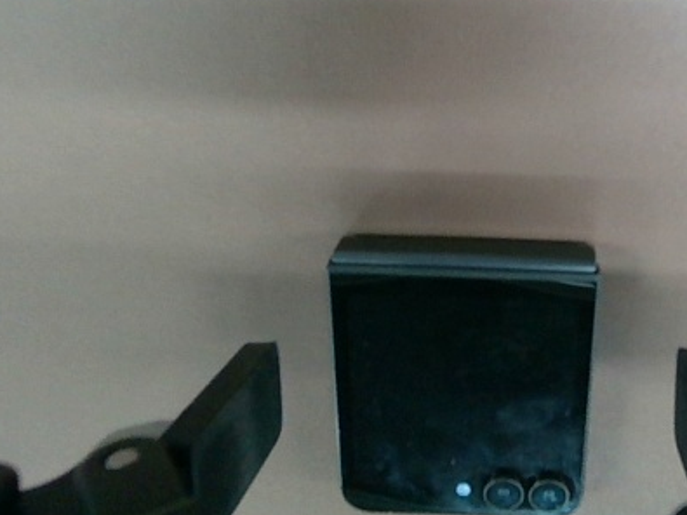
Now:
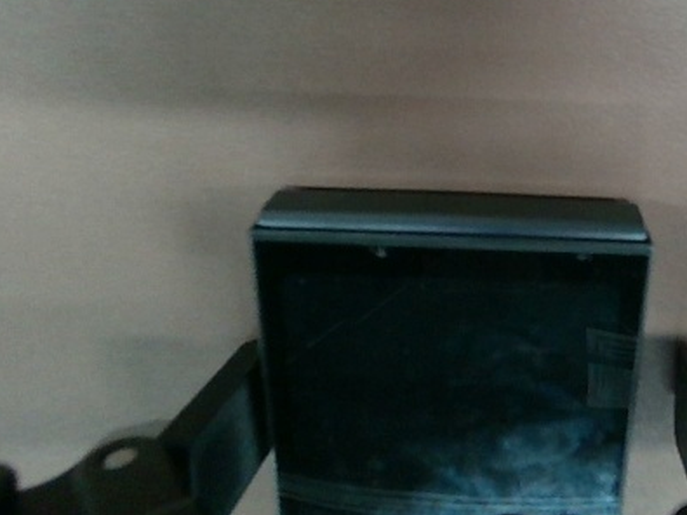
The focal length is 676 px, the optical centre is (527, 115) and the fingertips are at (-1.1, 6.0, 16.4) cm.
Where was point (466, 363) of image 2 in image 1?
[473, 357]
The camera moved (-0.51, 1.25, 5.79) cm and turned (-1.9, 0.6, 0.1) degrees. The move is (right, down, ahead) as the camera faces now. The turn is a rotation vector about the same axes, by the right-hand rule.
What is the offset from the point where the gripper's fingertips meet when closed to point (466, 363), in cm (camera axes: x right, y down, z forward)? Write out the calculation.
Match in image 1: (473, 357)
Lens distortion: small
With the camera's turn undone = (473, 357) rotated by (1.9, -0.6, -0.1) degrees = (467, 332)
Shift in y = 332 − 363 = -31 px
Pixels from centre = 332 − 115 = 217 px
Depth = (focal length × move down − pixels from centre × move ahead) ÷ shift = (676 × 1.25 − 217 × 5.79) ÷ (-31) = (845 − 1256.43) ÷ (-31) = -411.43 ÷ (-31) = 13.3 cm
Right of the camera = (x − centre x) × depth ÷ focal length = (466 − 527) × 13.3 ÷ 676 = -1.2 cm
Down from the camera = (y − centre y) × depth ÷ focal length = (363 − 115) × 13.3 ÷ 676 = 4.9 cm
Offset = (right, down, depth) − fingertips = (-1.2, 4.9, 13.3) − (-1.1, 6.0, 16.4) = (-0.1, -1.1, -3.1) cm
Would the fingertips close on that exact spot? maybe
